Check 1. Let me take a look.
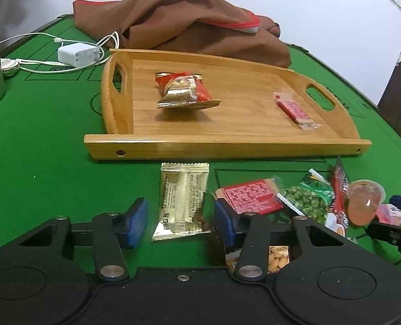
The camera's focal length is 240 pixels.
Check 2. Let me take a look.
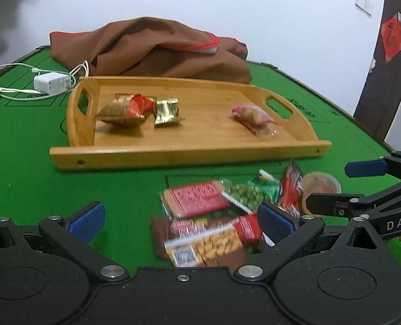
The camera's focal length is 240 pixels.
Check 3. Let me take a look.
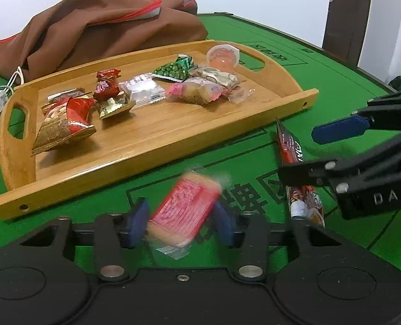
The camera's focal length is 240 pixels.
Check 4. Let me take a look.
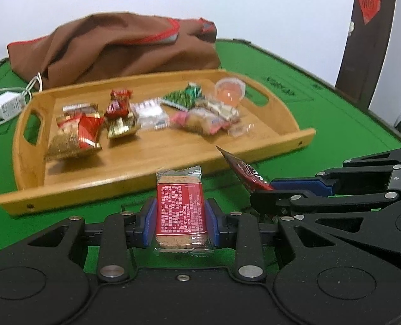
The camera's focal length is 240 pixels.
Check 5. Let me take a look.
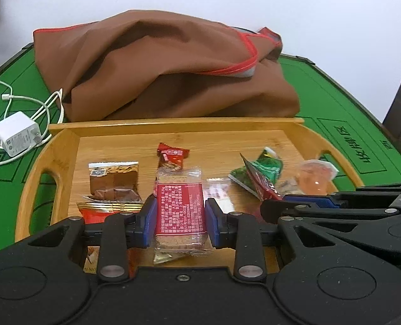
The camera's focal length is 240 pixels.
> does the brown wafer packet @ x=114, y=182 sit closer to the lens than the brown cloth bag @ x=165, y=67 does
yes
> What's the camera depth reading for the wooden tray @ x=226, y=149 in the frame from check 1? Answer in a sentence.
Its depth is about 22.4 cm.
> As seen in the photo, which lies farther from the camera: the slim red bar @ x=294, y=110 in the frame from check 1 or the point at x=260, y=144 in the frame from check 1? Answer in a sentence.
The slim red bar @ x=294, y=110 in the frame from check 1 is farther.
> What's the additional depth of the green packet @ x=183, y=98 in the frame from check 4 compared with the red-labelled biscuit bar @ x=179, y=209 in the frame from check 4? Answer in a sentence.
It's 17.6 cm deeper.
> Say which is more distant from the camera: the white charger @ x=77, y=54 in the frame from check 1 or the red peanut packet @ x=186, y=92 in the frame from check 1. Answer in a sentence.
That's the white charger.
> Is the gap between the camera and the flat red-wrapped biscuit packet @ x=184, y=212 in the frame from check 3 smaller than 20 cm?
yes
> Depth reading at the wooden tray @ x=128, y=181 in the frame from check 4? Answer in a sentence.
I'd estimate 20.6 cm.
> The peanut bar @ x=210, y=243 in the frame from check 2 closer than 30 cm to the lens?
yes
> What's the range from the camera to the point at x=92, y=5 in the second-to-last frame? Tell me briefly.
Approximately 63.1 cm.
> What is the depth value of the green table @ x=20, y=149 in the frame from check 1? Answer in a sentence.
The green table @ x=20, y=149 in the frame from check 1 sits about 18.6 cm away.
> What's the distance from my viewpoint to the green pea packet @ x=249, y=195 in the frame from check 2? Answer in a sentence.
I'd estimate 21.4 cm.
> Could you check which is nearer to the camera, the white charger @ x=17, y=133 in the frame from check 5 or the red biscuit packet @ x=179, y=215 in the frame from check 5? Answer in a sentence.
The red biscuit packet is in front.
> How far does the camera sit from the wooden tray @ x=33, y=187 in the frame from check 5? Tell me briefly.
Close to 17.4 cm.
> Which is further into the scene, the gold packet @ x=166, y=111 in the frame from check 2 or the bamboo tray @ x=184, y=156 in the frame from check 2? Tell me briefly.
The gold packet, by depth.
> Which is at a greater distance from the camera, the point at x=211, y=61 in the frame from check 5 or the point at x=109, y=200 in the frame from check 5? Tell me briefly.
Farther: the point at x=211, y=61 in the frame from check 5
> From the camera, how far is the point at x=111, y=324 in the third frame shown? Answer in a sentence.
I'd estimate 4.2 cm.
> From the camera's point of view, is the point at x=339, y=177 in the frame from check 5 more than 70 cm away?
no
